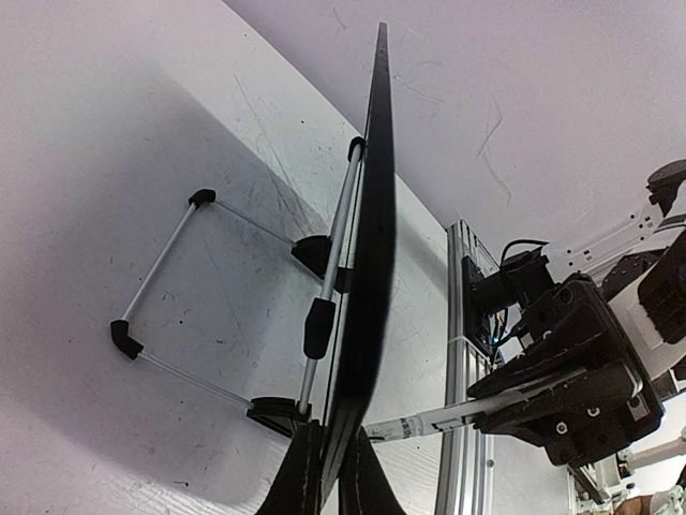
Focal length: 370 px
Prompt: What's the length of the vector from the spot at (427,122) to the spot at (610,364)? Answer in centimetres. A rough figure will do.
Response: 56

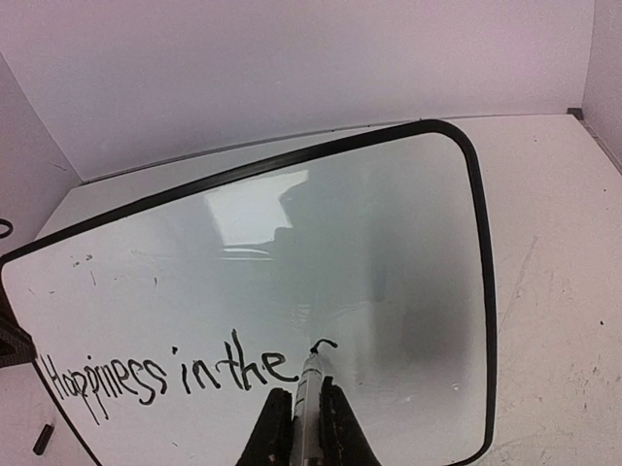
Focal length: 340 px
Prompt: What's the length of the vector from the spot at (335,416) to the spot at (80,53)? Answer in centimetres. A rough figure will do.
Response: 76

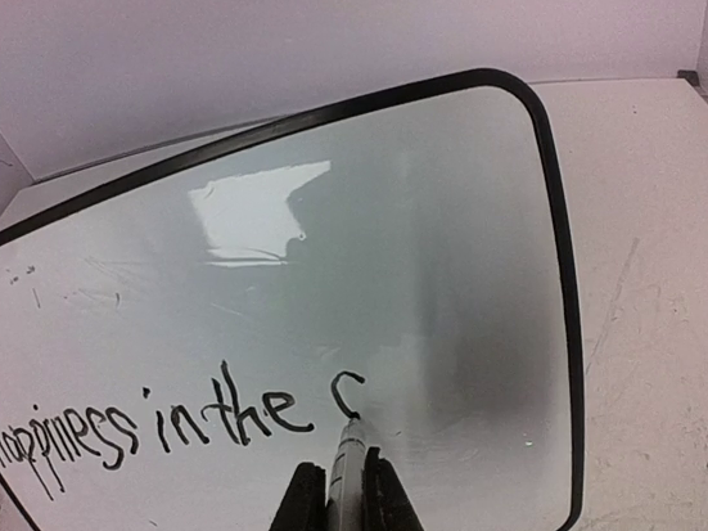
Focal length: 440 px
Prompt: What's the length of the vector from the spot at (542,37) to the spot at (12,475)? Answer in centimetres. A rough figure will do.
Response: 64

